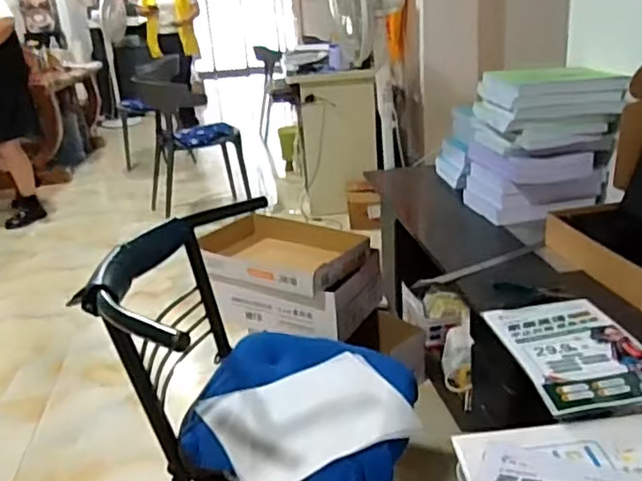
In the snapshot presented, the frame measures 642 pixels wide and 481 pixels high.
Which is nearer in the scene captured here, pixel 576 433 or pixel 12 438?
pixel 576 433

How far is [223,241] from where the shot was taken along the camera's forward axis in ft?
6.741

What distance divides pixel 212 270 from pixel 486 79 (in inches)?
37.75

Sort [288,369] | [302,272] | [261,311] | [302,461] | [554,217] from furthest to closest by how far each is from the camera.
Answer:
1. [261,311]
2. [302,272]
3. [554,217]
4. [288,369]
5. [302,461]

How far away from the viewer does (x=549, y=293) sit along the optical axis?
122.8 cm

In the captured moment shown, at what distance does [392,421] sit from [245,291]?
3.011 ft

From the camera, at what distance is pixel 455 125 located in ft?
6.792

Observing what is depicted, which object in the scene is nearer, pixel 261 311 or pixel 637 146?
pixel 637 146

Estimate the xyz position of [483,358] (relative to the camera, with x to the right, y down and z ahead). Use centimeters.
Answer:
(36.9, 26.9, 138.5)

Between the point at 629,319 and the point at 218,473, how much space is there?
82.7 centimetres

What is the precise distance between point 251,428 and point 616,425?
0.561m

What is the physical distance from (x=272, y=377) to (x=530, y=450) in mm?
462

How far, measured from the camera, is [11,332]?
7.862 feet

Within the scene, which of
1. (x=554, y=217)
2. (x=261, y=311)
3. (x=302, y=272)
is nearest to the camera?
(x=554, y=217)

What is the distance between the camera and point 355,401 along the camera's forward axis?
102.3cm

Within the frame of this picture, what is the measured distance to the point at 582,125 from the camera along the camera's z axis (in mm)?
1564

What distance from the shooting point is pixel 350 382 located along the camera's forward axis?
105.9cm

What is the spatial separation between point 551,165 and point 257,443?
112.6cm

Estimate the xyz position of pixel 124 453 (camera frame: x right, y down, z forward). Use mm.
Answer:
(-523, 567, 1644)

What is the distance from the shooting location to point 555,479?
0.837 m

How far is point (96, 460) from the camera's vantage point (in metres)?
1.632

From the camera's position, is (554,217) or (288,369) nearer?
(288,369)

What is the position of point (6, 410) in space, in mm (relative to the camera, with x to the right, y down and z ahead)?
(-940, 510, 1859)
